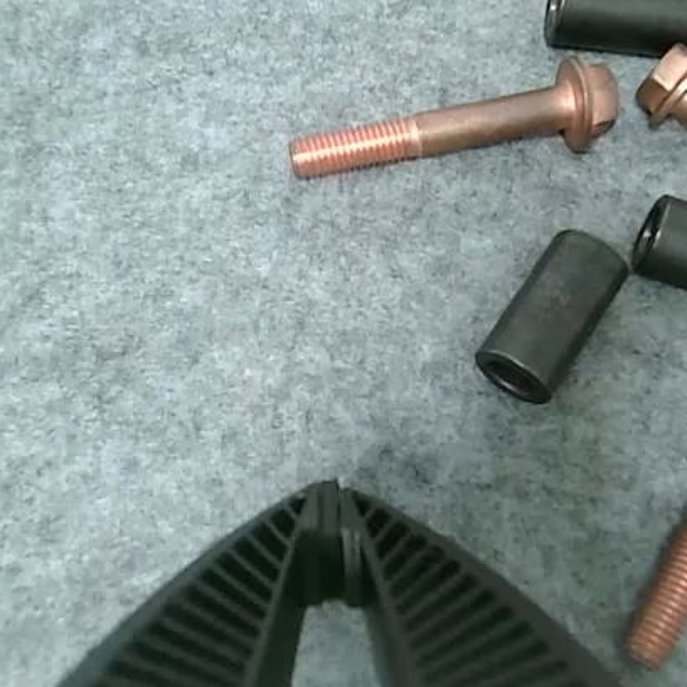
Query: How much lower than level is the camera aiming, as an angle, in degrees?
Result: 71
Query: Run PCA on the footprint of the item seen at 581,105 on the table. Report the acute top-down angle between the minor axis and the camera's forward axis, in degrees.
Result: 5
